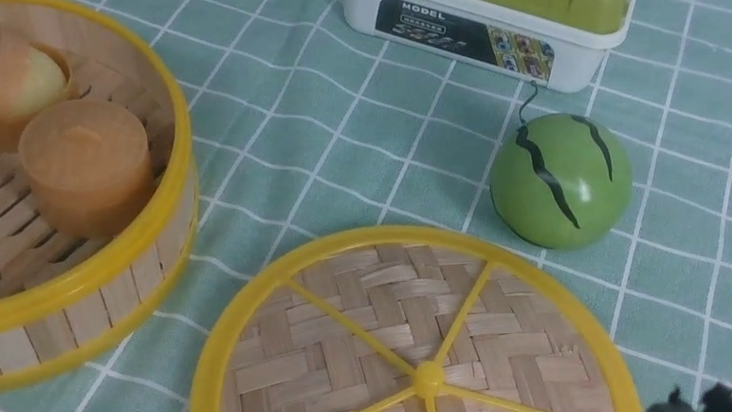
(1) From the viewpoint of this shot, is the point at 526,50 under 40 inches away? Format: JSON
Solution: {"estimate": true}
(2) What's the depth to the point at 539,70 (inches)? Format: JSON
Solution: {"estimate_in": 21.9}
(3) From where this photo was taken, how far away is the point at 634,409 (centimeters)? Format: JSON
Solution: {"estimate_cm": 40.3}
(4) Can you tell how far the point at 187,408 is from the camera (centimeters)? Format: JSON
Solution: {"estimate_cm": 40.5}
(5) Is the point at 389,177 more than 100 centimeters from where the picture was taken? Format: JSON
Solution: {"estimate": false}
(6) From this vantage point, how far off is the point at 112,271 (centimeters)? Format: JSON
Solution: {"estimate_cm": 38.9}
